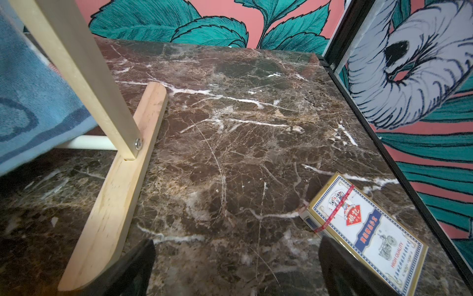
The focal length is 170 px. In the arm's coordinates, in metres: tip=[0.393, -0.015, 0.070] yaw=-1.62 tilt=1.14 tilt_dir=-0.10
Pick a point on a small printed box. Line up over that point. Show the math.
Small printed box: pixel (378, 241)
Going straight down, the gripper lands at: (228, 261)
Gap right in the picture ≈ 0.123 m
Gap up in the picture ≈ 0.013 m
Picture right, in the arm's axes = (cos(yaw), sin(yaw)) = (cos(-1.62), sin(-1.62)) = (-0.049, -0.999)
Picture up, in the arm's axes = (-sin(yaw), cos(yaw)) = (0.999, -0.049)
Move = gap right · picture right + gap up · picture up = 0.123 · (-0.049, -0.999) + 0.013 · (0.999, -0.049) = (0.007, -0.124) m
New position = tip + move = (0.393, -0.015) + (0.007, -0.124) = (0.400, -0.139) m
Length of the move = √(0.007² + (-0.124)²) = 0.124 m
Lined up already (within 0.02 m)? 0.124 ≥ 0.02, so no
